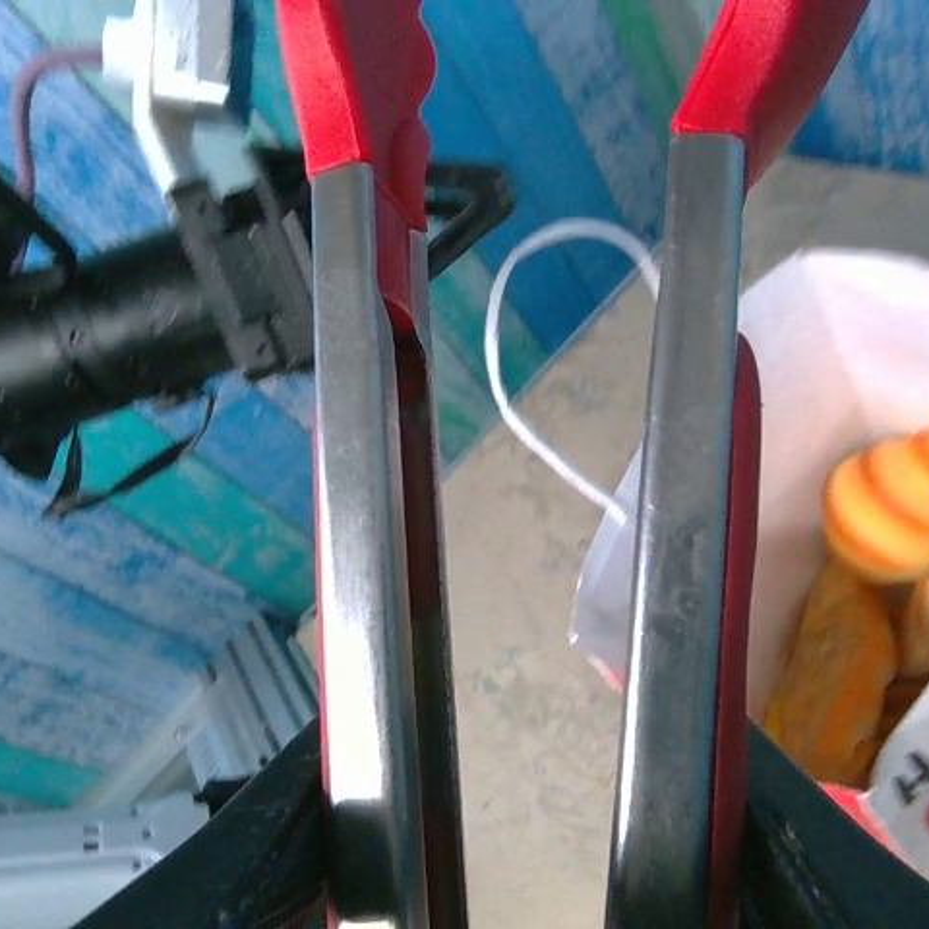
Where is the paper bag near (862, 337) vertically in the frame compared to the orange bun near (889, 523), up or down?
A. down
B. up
B

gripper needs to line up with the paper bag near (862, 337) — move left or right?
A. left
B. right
B

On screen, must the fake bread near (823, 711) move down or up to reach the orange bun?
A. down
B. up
B

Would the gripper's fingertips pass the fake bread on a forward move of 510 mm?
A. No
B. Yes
B

